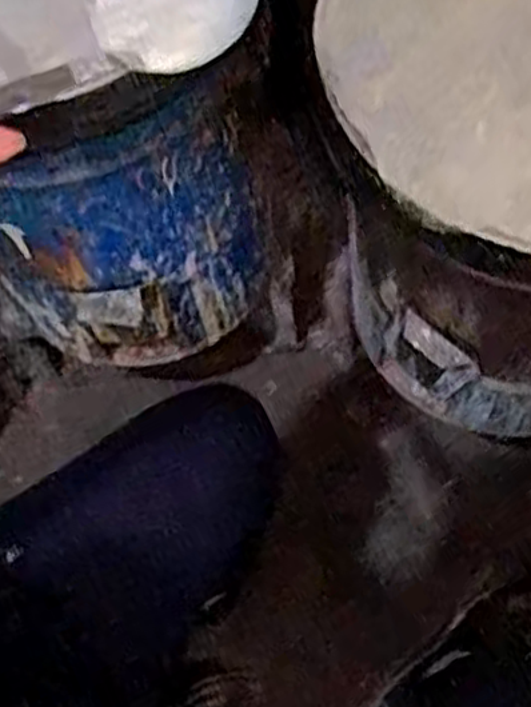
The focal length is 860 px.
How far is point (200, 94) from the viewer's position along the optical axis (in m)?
0.766

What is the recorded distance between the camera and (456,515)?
1.175m

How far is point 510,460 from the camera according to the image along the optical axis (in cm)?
117.1

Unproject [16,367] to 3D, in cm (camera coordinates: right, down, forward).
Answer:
(-35.3, 2.1, 128.9)

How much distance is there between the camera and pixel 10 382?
1303mm

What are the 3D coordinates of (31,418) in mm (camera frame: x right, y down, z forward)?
(-347, 98, 1345)

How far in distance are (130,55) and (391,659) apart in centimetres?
88.0

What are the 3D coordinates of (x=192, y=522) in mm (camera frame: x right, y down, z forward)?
(-52, 123, 635)

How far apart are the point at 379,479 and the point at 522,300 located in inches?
23.99

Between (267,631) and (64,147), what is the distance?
0.651m

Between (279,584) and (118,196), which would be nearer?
(118,196)

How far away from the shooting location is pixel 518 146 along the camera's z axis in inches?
23.79

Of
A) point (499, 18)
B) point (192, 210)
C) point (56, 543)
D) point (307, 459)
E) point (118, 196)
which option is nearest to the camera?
point (56, 543)

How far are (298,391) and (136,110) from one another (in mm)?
662

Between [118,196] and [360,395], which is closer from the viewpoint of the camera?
[118,196]

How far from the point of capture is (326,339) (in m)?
1.319

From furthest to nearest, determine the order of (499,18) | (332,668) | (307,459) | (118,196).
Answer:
(307,459), (332,668), (118,196), (499,18)

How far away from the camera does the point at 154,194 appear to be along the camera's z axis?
840mm

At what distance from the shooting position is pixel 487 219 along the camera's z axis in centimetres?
58.5

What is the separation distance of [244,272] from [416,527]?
0.432 metres

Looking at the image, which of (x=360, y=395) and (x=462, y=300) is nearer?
(x=462, y=300)

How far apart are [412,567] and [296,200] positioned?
61.7cm

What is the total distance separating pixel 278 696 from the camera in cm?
105.5
